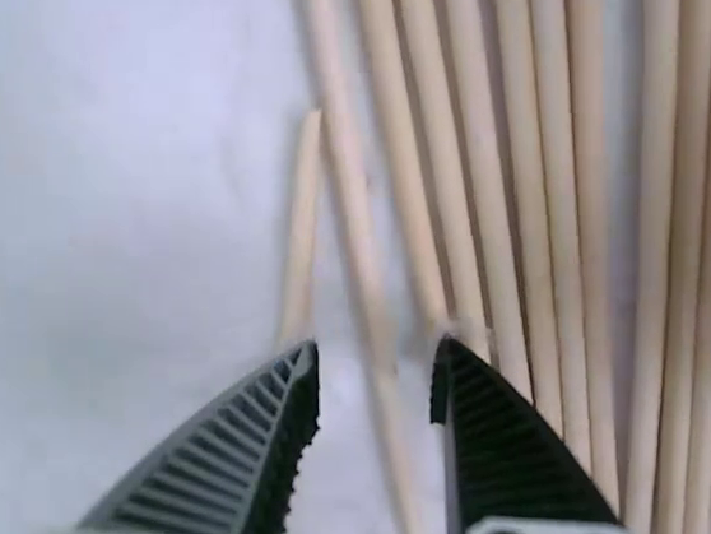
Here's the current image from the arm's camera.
### So how far away from us is the spot at <400, 270> in this picture (inches)?
5.1

### How far off is the spot at <515, 205> from the spot at <400, 270> (inches)?
1.1

### please estimate depth for the spot at <102, 167>
(in inches)
4.9

### Find the depth of the spot at <533, 254>. (in inches)
4.9

### What's the camera's distance to the spot at <147, 29> (inches)?
4.5

### The spot at <450, 97> — depth (inches)?
4.6

